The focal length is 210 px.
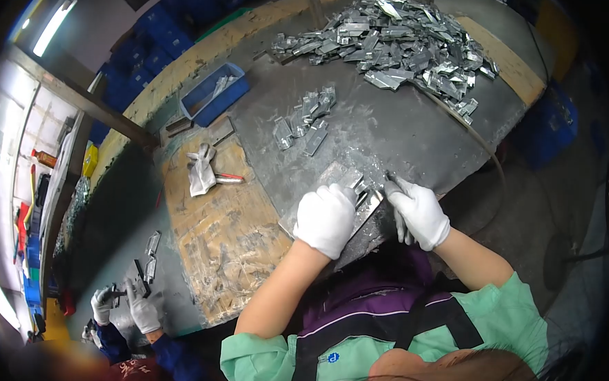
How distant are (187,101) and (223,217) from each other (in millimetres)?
395

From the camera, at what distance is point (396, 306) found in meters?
0.255

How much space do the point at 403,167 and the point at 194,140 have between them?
0.556 meters

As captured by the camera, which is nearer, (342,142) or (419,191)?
(419,191)

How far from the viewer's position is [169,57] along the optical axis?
5.783 ft

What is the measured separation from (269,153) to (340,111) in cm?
19.2

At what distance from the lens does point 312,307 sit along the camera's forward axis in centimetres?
46.9

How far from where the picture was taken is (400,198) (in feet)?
0.917

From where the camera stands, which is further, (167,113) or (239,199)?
(167,113)

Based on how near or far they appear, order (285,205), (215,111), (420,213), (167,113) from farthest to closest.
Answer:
(167,113)
(215,111)
(285,205)
(420,213)

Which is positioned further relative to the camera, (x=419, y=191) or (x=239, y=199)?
(x=239, y=199)

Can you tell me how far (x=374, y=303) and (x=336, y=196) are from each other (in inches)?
6.77

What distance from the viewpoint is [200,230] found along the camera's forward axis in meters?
0.460

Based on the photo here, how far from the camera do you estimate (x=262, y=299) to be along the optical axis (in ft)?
0.897

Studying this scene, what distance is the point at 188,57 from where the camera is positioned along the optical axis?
742 millimetres

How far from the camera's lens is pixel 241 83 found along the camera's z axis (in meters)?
0.532

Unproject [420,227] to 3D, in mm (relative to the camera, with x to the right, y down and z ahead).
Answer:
(156, 47, 250)

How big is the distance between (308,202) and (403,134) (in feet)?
0.913

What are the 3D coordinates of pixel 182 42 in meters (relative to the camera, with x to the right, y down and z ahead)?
(-1.398, -1.757, 1.712)

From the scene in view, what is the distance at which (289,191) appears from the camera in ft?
1.423

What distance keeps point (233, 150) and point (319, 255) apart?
14.01 inches

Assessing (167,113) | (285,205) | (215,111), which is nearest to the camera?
(285,205)

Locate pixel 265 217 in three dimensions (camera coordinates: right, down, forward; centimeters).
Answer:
(-8.1, 5.4, 43.0)
